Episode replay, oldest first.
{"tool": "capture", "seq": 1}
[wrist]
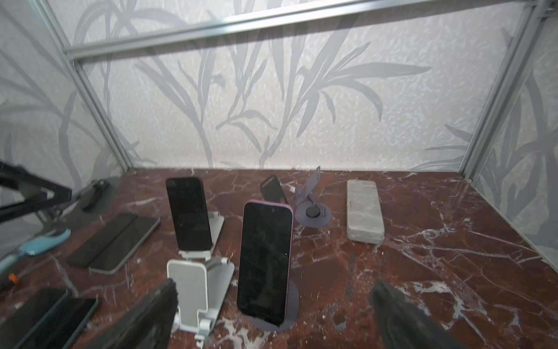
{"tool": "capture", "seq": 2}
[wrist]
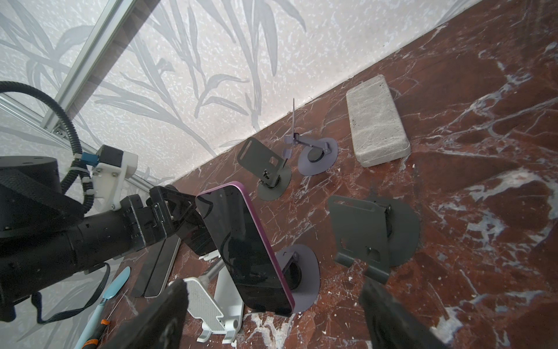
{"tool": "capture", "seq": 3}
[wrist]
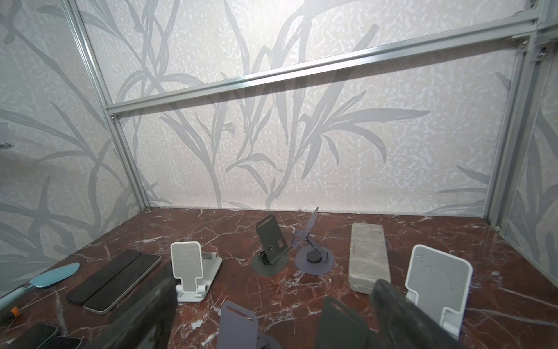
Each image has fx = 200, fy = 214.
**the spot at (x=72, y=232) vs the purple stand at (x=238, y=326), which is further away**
spot at (x=72, y=232)

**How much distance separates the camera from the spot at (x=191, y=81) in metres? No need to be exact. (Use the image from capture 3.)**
0.64

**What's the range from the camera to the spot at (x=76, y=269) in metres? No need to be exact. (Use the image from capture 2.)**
0.21

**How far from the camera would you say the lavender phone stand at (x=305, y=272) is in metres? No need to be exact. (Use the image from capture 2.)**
0.27

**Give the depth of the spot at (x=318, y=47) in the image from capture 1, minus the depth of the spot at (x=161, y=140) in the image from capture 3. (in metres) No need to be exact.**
-0.26

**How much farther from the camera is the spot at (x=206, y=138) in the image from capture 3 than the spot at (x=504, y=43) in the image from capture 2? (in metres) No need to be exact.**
0.42

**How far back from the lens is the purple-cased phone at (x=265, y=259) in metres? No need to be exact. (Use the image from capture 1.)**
0.26

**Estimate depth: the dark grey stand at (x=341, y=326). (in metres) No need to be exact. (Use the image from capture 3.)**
0.24

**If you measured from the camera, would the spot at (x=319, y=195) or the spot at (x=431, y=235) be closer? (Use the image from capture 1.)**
spot at (x=431, y=235)

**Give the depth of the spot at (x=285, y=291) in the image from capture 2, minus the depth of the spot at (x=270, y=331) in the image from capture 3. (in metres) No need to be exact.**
-0.11

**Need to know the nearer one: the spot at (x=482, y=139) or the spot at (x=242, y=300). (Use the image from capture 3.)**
spot at (x=242, y=300)

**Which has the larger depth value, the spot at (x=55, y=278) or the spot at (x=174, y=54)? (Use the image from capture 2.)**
spot at (x=174, y=54)

